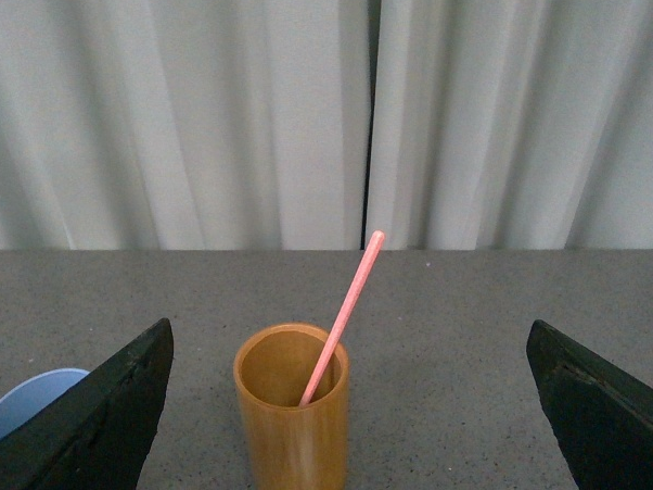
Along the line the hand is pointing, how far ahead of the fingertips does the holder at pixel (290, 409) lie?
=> 10.6 centimeters
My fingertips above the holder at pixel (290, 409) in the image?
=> yes
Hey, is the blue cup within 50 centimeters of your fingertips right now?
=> yes
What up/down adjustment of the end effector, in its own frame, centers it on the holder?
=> 16.3 centimeters down
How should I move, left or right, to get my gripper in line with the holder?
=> left
